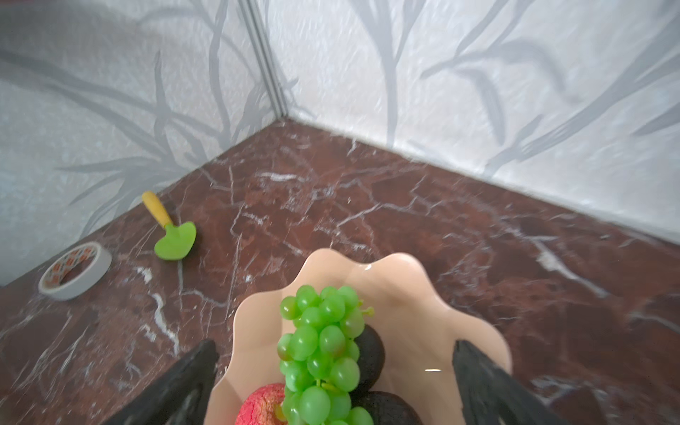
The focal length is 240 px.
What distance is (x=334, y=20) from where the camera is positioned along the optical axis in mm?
472

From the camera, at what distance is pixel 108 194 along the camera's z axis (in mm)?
546

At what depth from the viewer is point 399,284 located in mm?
254

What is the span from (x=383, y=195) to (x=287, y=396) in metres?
0.313

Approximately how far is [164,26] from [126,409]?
0.683m

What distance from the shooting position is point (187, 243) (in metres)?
0.410

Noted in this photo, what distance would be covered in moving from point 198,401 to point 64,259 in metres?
0.549

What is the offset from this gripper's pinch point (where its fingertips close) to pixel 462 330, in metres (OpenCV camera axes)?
(0.116, 0.045, 0.116)

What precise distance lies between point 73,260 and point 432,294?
1.972 feet

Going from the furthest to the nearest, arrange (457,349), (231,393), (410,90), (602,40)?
1. (410,90)
2. (602,40)
3. (231,393)
4. (457,349)

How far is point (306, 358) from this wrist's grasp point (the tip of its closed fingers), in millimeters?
86

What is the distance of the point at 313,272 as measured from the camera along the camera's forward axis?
0.274 m

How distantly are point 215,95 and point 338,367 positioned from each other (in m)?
0.677

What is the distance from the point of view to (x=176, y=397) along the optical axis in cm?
7.1

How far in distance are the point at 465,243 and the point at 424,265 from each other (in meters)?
0.065

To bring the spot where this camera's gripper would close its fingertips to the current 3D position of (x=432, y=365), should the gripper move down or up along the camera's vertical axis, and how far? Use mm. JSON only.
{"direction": "down", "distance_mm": 82}

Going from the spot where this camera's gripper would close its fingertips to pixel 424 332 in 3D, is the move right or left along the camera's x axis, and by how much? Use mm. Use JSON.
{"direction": "right", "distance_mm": 92}

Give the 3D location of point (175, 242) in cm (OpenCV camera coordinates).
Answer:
(-27.7, 4.7, 42.7)

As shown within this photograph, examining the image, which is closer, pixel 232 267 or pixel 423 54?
pixel 232 267

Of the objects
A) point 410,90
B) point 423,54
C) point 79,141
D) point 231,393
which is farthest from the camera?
point 79,141

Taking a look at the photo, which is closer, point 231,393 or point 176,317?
point 231,393

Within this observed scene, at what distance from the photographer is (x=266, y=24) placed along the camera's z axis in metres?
0.605

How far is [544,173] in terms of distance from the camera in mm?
368

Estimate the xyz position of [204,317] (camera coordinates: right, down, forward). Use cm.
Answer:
(-17.1, 13.1, 32.4)

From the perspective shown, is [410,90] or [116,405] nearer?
[116,405]

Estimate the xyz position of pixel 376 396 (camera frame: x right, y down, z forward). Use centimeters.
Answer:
(3.6, 13.5, 18.9)

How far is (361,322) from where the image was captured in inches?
7.23
